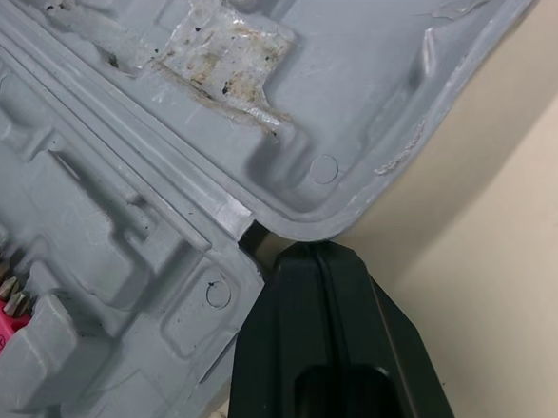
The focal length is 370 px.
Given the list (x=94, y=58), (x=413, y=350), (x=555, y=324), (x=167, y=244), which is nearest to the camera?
(x=413, y=350)

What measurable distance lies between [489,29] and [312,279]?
2.64 inches

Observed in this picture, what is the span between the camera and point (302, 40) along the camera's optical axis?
0.374 ft

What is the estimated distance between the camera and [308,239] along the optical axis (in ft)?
0.275

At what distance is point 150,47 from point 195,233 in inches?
3.19

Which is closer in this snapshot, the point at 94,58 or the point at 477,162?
the point at 477,162

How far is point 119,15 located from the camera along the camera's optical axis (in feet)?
0.481

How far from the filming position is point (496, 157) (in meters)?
0.095

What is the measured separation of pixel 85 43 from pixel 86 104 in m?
0.032

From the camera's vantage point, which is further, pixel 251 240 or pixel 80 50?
pixel 80 50

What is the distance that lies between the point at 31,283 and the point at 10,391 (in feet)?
0.114

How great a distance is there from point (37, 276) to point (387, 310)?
0.389ft

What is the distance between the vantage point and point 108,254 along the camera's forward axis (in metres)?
0.109

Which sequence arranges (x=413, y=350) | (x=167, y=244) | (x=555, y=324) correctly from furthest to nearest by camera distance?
1. (x=167, y=244)
2. (x=555, y=324)
3. (x=413, y=350)

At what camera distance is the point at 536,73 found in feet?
0.300

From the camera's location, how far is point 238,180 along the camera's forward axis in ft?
0.332

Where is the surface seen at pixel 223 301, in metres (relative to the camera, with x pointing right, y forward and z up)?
(-0.015, 0.103, -0.026)

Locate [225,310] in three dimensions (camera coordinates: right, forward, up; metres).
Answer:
(-0.015, 0.103, -0.028)

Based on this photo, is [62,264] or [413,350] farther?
[62,264]

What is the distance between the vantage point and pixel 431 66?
87 millimetres

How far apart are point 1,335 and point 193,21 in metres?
0.123

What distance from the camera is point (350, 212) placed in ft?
0.273

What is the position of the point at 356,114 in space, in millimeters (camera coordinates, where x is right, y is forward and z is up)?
(21, 101, 26)
